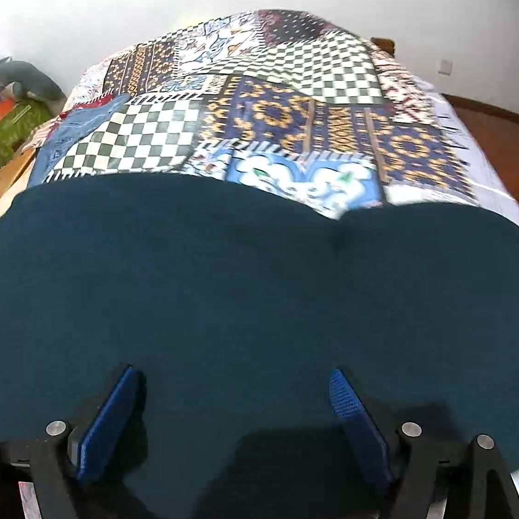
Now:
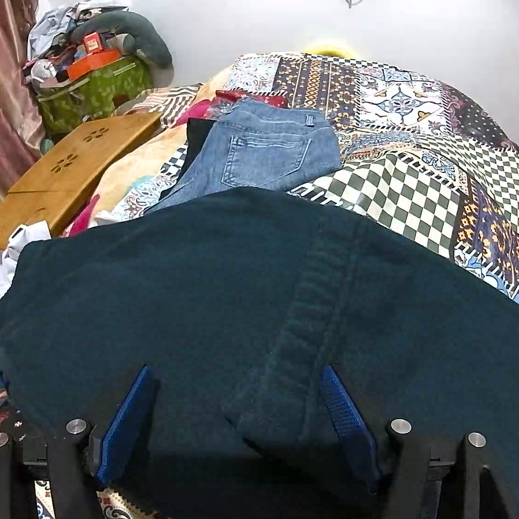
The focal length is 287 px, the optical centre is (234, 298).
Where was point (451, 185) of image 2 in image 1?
[191, 95]
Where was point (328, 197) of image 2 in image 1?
[64, 173]
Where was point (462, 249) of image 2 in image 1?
[207, 146]
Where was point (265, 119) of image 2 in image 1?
[82, 124]
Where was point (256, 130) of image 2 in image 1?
[70, 138]
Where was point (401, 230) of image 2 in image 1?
[129, 165]
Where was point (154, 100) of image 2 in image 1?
[38, 137]
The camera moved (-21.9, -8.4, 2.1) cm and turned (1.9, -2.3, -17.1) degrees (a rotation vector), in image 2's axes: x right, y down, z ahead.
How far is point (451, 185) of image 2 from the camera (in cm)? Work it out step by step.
Same point in image 1: (191, 95)
Lens distortion: too large to triangulate
Depth by eye ~ 23.8 cm
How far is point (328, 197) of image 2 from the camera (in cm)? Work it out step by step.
Same point in image 1: (64, 173)
Lens distortion: too large to triangulate
Depth by eye ~ 24.5 cm
